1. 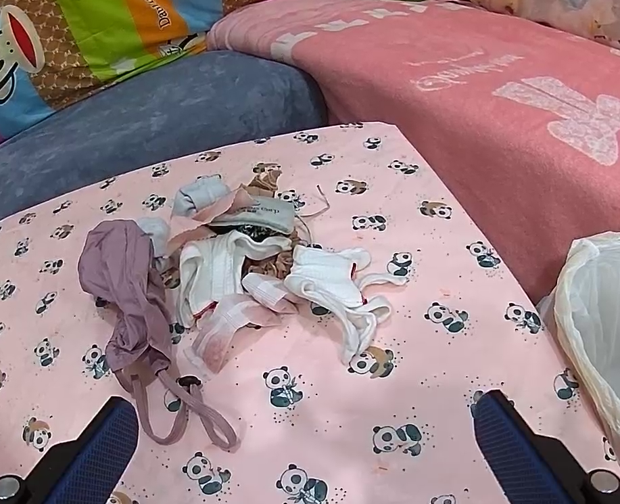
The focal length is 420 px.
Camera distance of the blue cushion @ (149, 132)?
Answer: 68.0 cm
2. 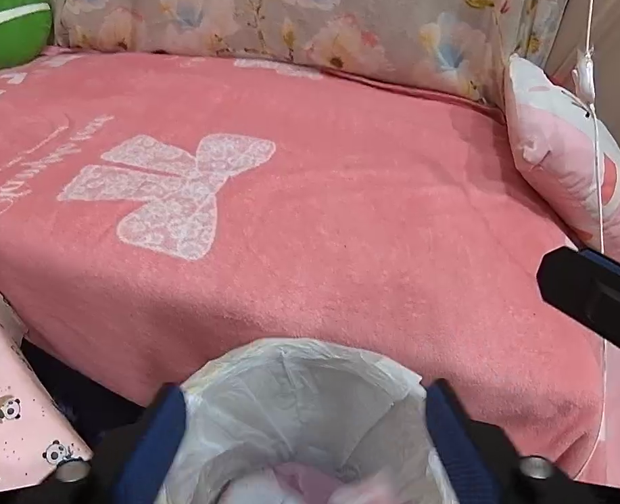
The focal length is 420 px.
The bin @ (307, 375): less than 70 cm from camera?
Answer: yes
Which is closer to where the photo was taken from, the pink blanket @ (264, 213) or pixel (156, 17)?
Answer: the pink blanket @ (264, 213)
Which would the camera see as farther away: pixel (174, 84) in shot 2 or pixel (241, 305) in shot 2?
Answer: pixel (174, 84) in shot 2
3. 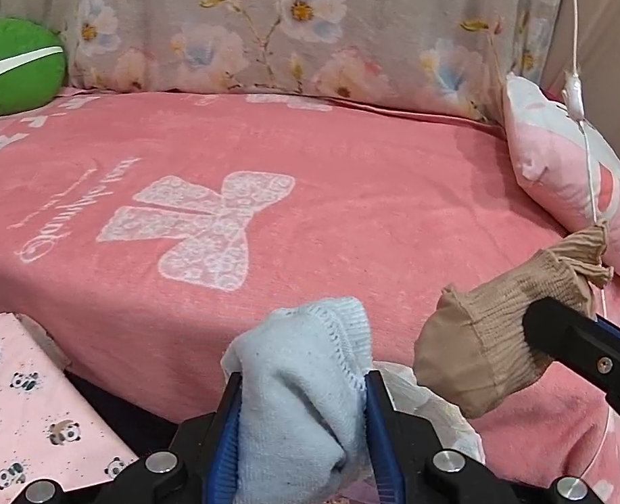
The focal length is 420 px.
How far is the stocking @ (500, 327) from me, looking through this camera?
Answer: 13.7 cm
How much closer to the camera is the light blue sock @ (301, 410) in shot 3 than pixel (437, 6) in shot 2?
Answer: 61.0 cm
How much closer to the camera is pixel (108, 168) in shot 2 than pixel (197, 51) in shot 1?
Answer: 53.7 cm
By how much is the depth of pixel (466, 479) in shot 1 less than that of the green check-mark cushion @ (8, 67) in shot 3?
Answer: 58.4 cm
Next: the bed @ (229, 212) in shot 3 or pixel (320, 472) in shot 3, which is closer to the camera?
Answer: pixel (320, 472) in shot 3
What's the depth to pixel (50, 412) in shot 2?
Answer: 28.3 cm
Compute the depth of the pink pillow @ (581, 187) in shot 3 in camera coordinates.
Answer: 54.5 cm
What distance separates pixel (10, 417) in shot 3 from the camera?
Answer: 31.7 cm
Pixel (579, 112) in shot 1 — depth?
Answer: 49.5 cm
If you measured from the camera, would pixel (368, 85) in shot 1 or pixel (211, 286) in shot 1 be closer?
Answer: pixel (211, 286) in shot 1
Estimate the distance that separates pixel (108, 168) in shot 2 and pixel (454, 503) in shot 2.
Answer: 52.1 cm
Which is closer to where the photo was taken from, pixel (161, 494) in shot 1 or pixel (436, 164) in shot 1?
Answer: pixel (161, 494) in shot 1
